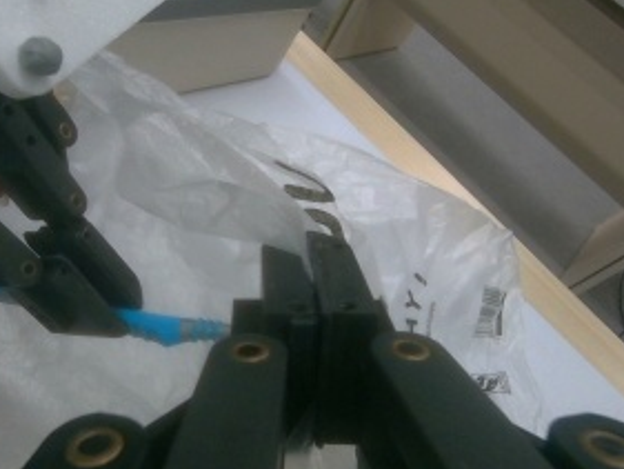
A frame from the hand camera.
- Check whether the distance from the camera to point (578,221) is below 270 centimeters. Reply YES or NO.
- YES
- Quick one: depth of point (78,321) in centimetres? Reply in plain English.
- The image puts point (78,321) at a depth of 15.0 centimeters.
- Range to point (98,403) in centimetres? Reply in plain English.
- Looking through the camera, point (98,403) is about 21.2 centimeters away.
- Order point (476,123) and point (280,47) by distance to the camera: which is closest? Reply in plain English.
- Of point (476,123) and point (280,47), nearest the camera position is point (280,47).
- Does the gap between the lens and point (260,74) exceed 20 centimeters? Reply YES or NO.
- YES
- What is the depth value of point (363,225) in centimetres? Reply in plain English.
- The distance from the camera to point (363,225) is 28.4 centimeters.
